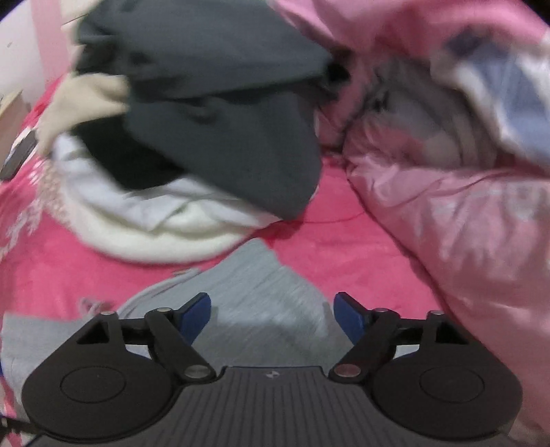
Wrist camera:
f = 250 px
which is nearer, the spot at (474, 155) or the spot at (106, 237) The spot at (474, 155)
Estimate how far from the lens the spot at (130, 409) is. 3.9 cm
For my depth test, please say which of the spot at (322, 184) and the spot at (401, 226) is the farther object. The spot at (322, 184)
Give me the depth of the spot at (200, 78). 15.5 cm
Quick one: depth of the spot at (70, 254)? 25.6 cm
